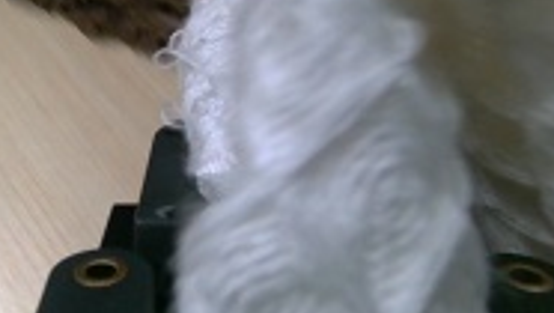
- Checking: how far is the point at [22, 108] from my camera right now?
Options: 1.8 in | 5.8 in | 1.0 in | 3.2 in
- 5.8 in
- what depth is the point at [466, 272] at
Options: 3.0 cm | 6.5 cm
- 6.5 cm
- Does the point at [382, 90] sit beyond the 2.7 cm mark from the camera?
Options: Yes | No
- Yes
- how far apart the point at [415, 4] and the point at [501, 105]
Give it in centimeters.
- 1.6 cm
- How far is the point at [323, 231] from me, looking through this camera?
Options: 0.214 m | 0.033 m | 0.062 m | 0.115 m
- 0.062 m
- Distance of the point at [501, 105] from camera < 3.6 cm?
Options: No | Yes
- No
